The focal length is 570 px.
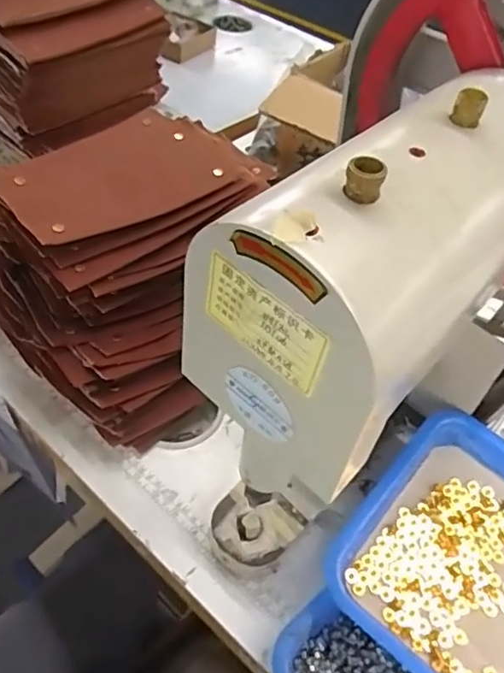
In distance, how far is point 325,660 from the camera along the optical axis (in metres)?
0.476

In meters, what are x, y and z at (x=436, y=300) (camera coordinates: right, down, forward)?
(0.095, -0.019, 0.299)

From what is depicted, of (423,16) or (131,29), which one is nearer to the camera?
(423,16)

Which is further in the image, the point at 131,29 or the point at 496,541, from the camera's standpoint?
the point at 131,29

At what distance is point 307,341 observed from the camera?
0.267 metres

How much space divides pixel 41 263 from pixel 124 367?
12.7 centimetres

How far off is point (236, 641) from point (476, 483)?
0.842ft

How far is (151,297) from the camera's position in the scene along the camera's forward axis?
594 mm

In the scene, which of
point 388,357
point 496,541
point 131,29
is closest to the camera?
point 388,357

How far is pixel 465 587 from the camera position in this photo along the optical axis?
49.8cm

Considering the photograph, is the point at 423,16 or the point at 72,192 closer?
the point at 423,16

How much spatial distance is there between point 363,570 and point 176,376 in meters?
0.247

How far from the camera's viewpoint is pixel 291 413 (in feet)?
1.017

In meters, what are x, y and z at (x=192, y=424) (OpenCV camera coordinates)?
(-0.064, 0.092, 0.613)

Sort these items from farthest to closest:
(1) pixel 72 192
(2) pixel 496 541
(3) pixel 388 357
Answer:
(1) pixel 72 192, (2) pixel 496 541, (3) pixel 388 357

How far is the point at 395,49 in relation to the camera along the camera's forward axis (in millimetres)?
417

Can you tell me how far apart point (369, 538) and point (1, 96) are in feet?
2.223

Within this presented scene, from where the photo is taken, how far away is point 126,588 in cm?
67.4

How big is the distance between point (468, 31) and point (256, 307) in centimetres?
26.5

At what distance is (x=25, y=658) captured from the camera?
2.097ft

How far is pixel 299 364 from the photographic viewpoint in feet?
0.920

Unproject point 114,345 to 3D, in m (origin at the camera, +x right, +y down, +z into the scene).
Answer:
(-0.137, 0.008, 0.566)

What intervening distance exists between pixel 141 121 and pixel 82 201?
13.6 centimetres
